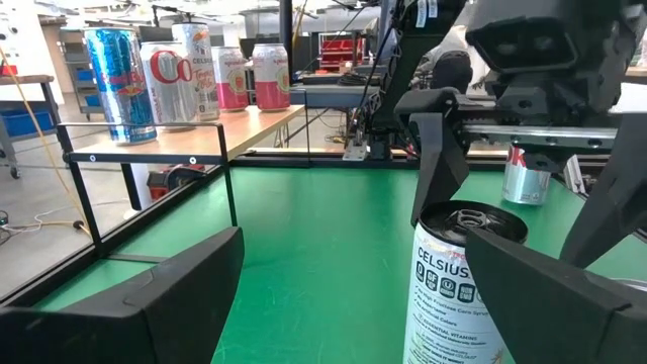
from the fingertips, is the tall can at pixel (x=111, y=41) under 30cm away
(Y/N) N
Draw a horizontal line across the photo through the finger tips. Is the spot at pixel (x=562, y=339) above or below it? below
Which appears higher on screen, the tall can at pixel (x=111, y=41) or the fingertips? the tall can at pixel (x=111, y=41)
